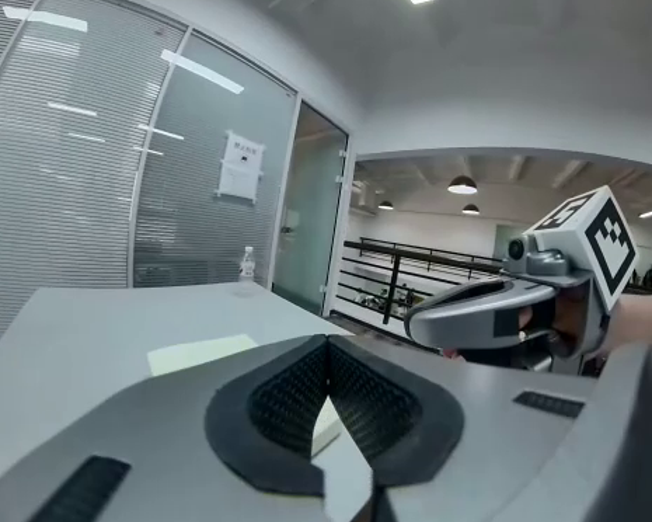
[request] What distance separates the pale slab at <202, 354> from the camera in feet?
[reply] 1.3 feet
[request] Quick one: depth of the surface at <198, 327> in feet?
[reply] 1.9 feet
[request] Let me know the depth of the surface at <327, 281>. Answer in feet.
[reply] 8.5 feet
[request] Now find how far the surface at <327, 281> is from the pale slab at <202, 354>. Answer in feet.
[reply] 7.3 feet
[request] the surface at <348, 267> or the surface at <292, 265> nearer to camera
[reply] the surface at <292, 265>
